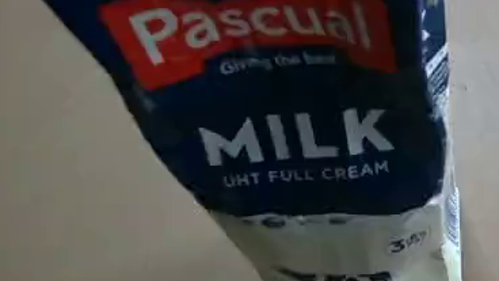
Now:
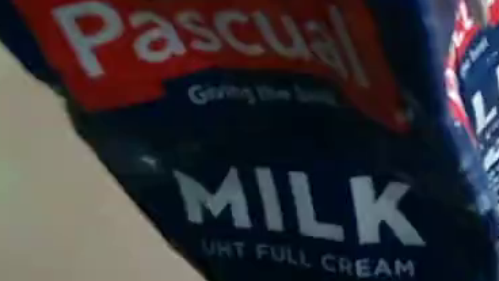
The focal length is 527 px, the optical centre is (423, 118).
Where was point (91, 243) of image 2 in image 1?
[36, 159]
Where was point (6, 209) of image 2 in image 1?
out of view
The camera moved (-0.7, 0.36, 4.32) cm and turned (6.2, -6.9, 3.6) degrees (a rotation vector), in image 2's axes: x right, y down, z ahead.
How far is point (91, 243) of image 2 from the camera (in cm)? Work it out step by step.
In image 1: (36, 159)
Lens distortion: too large to triangulate
Estimated depth ≈ 26.9 cm
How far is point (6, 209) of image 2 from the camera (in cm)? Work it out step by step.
In image 1: out of view, so can't triangulate
Estimated depth ≈ 29.9 cm
